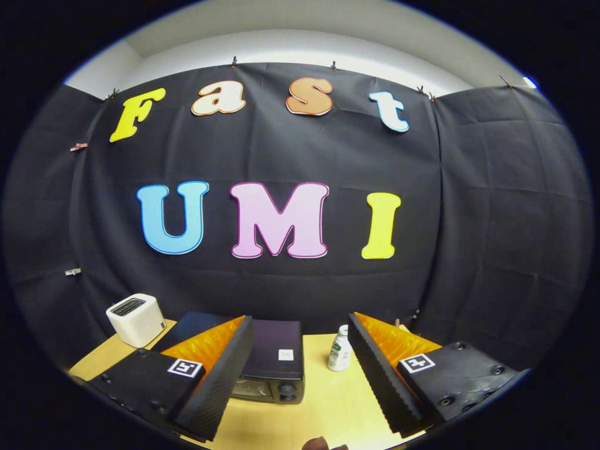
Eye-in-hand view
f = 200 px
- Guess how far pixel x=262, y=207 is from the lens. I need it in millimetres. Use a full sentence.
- The camera is separated from pixel x=262, y=207 by 738 mm.
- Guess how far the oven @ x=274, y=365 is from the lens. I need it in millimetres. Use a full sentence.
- The camera is separated from the oven @ x=274, y=365 by 298 mm.
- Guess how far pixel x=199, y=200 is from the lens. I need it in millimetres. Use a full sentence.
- The camera is separated from pixel x=199, y=200 by 700 mm.
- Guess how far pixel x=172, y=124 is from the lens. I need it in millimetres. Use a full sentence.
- The camera is separated from pixel x=172, y=124 by 640 mm.
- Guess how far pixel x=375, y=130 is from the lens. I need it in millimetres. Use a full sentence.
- The camera is separated from pixel x=375, y=130 by 773 mm.
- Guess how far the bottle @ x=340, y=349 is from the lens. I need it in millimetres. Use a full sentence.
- The camera is separated from the bottle @ x=340, y=349 by 432 mm.
